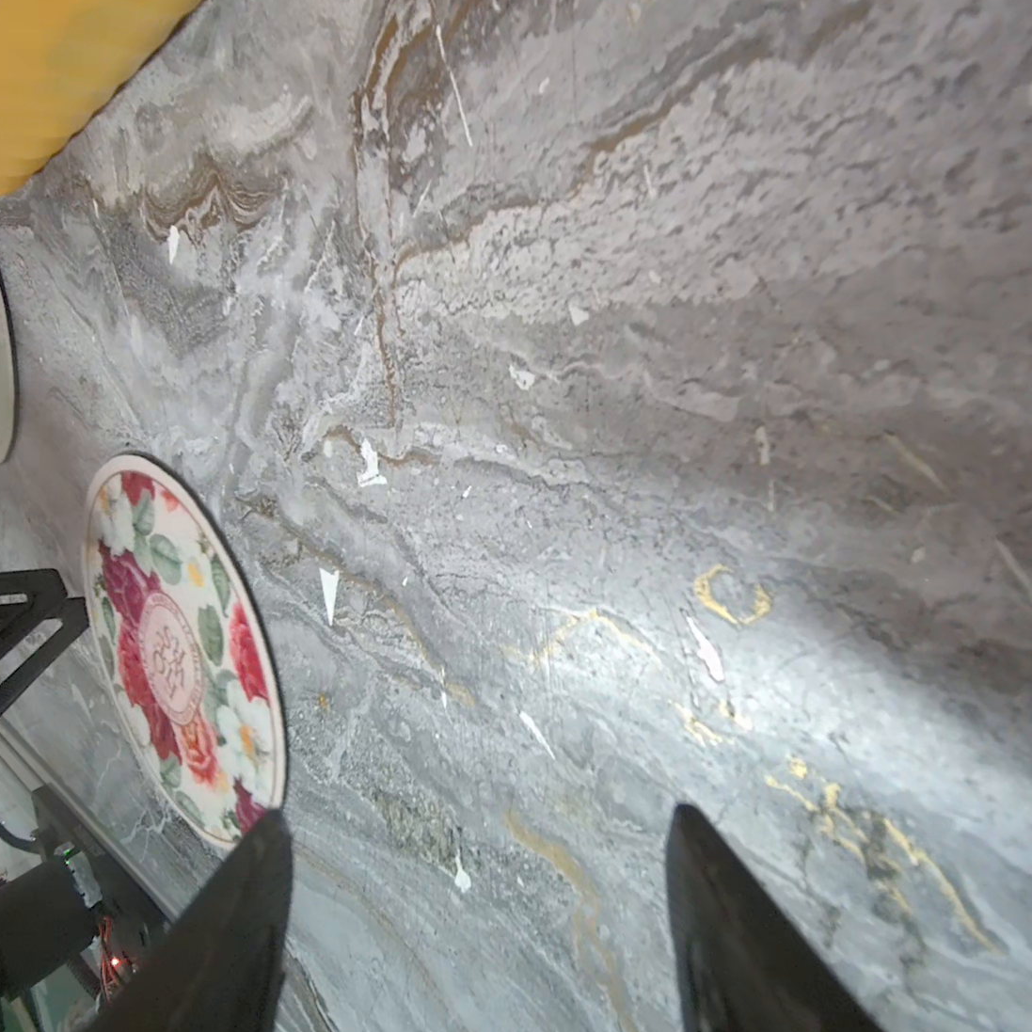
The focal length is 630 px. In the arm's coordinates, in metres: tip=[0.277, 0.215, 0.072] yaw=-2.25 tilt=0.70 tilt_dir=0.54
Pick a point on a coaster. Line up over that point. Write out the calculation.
Coaster: pixel (172, 616)
Where the gripper would land: (661, 676)
Gap right in the picture: about -0.238 m
Gap up in the picture: about -0.054 m, after correcting for the viewing angle (in raw pixels, the point is above the landing spot)
Picture right, in the arm's axes = (cos(yaw), sin(yaw)) = (cos(-2.25), sin(-2.25)) = (-0.628, -0.778)
Picture up, in the arm's axes = (-sin(yaw), cos(yaw)) = (0.778, -0.628)
Move = gap right * picture right + gap up * picture up = -0.238 * (-0.628, -0.778) + (-0.054) * (0.778, -0.628) = (0.107, 0.219) m
New position = tip + move = (0.277, 0.215) + (0.107, 0.219) = (0.384, 0.434) m
Distance to move = sqrt(0.107^2 + 0.219^2) = 0.244 m
Lined up already (within 0.02 m)? 0.244 >= 0.02, so no
